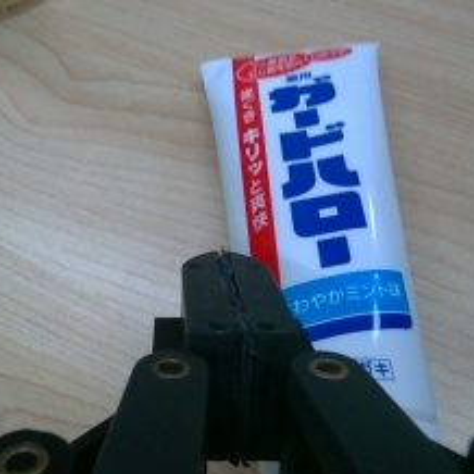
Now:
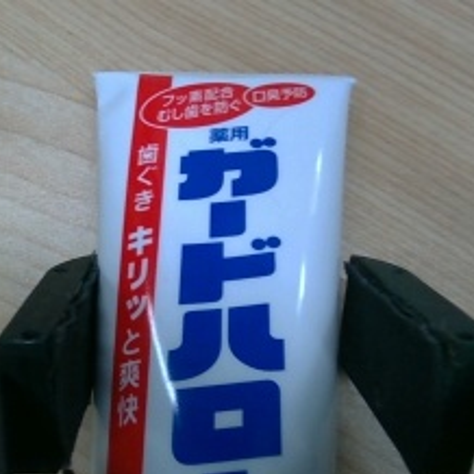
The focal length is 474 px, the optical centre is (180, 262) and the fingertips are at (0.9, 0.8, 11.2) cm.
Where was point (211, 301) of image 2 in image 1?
[304, 158]
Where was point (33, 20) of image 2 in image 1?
[150, 47]
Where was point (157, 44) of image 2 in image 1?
[237, 49]
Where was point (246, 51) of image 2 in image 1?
[299, 44]
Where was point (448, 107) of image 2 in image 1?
[452, 59]
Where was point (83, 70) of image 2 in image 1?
[188, 71]
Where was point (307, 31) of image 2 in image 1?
[340, 27]
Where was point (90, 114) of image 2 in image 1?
[197, 95]
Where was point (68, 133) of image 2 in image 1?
[183, 108]
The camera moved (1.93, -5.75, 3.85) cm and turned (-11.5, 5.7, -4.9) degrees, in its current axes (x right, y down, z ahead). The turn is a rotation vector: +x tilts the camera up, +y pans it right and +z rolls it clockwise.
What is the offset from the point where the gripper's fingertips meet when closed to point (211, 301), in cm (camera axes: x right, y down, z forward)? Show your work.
In image 1: (304, 158)
Lens distortion: small
Corrected for the turn = (304, 158) rotated by (11.5, -5.7, 4.9) degrees = (274, 66)
Shift in y = 66 - 301 = -235 px
Pixels from centre = 66 - 262 = -196 px
Depth = (focal length × move down - pixels from centre × move ahead) / shift = (474 × (-5.75) - (-196) × 3.85) / (-235) = (-2725.5 - (-754.6)) / (-235) = -1970.9 / (-235) = 8.4 cm
Right of the camera = (x - centre x) × depth / focal length = (211 - 180) × 8.4 / 474 = 0.5 cm
Down from the camera = (y - centre y) × depth / focal length = (301 - 262) × 8.4 / 474 = 0.7 cm
Offset = (right, down, depth) - fingertips = (0.5, 0.7, 8.4) - (0.9, 0.8, 11.2) = (-0.4, -0.1, -2.8) cm
Is that point where the fingertips would close? maybe
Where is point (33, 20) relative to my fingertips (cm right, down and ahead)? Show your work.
In image 1: (150, 47)
Lens distortion: small
Corrected for the turn = (150, 47) rotated by (11.5, -5.7, 4.9) degrees = (121, -88)
Shift in y = -88 - 20 = -108 px
Pixels from centre = -88 - 262 = -350 px
Depth = (focal length × move down - pixels from centre × move ahead) / shift = (474 × (-5.75) - (-350) × 3.85) / (-108) = (-2725.5 - (-1347.5)) / (-108) = -1378 / (-108) = 12.8 cm
Right of the camera = (x - centre x) × depth / focal length = (33 - 180) × 12.8 / 474 = -4.0 cm
Down from the camera = (y - centre y) × depth / focal length = (20 - 262) × 12.8 / 474 = -6.5 cm
Offset = (right, down, depth) - fingertips = (-4.0, -6.5, 12.8) - (0.9, 0.8, 11.2) = (-4.9, -7.3, 1.6) cm
Is that point where the fingertips would close? no
